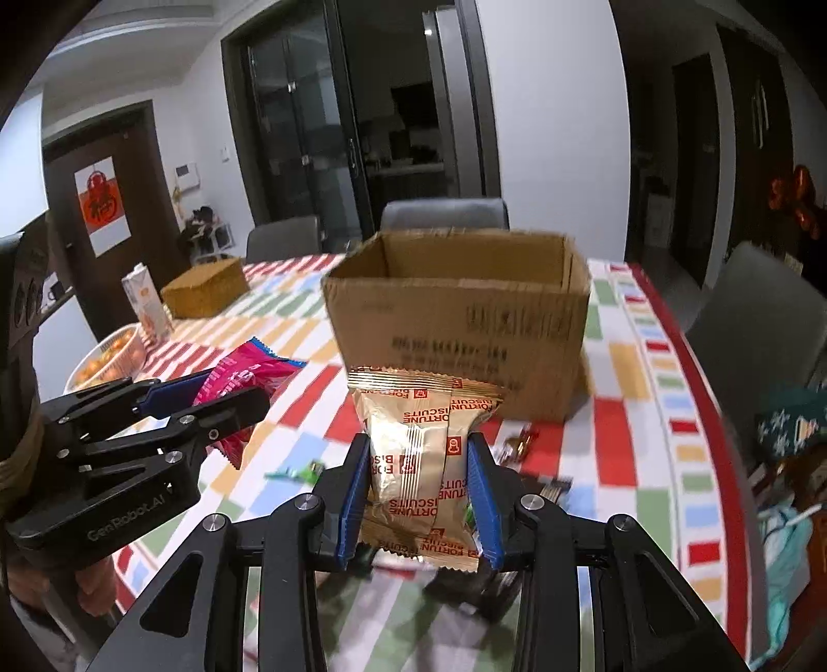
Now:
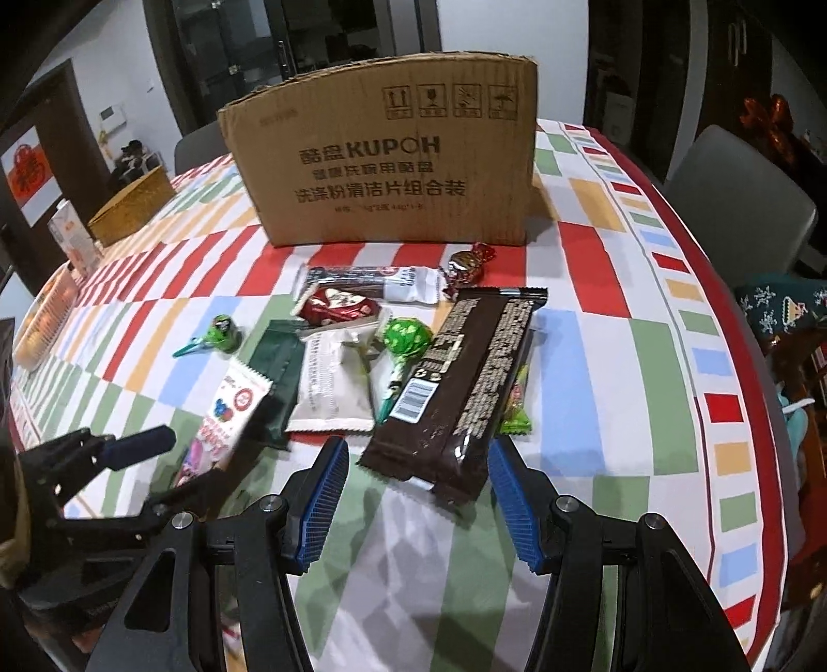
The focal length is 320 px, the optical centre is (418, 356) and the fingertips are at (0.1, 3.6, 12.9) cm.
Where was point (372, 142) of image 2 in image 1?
[453, 345]
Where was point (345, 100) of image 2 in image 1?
[435, 308]
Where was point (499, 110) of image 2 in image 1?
[555, 334]
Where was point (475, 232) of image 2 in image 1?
[525, 417]
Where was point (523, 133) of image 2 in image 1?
[572, 347]
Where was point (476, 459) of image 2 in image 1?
[499, 582]
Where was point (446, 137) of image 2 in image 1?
[512, 350]
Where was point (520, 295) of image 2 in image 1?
[552, 483]
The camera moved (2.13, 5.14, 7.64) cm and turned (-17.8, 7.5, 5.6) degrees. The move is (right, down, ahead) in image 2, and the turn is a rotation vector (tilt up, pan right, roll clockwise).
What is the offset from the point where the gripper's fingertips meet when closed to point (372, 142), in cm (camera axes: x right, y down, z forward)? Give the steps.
In image 1: (453, 345)
Lens distortion: too large to triangulate
Depth ≈ 17.8 cm
Right of the camera ≈ -3.1 cm
Down from the camera ≈ -14.4 cm
From the fingertips = (right, down, depth) - fingertips = (-3.1, -14.4, 17.8) - (0.1, 3.6, 12.9) = (-3.2, -18.0, 4.9) cm
Between the fingers? no
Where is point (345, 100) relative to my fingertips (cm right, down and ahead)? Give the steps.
In image 1: (435, 308)
Lens distortion: too large to triangulate
Depth ≈ 15.1 cm
Right of the camera ≈ -4.6 cm
Down from the camera ≈ -16.4 cm
From the fingertips = (right, down, depth) - fingertips = (-4.6, -16.4, 15.1) - (0.1, 3.6, 12.9) = (-4.7, -20.0, 2.2) cm
Between the fingers? no
